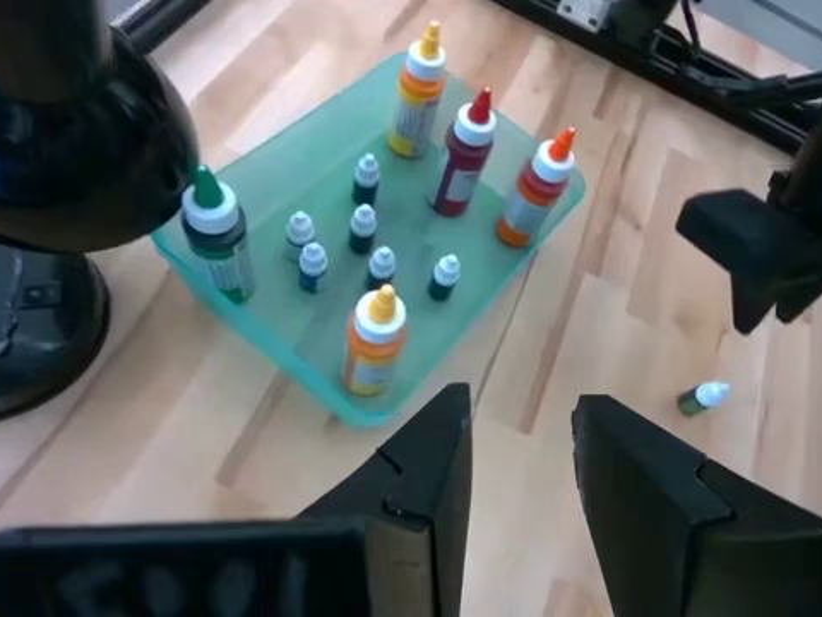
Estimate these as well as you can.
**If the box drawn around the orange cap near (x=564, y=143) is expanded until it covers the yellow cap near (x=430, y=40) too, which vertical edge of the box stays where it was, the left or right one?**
Right.

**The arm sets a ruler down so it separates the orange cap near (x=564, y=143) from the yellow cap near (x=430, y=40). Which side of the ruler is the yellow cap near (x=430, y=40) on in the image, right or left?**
Left.

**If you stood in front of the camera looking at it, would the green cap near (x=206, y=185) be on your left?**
No.

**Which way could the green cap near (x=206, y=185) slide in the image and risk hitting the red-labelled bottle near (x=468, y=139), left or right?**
Right.

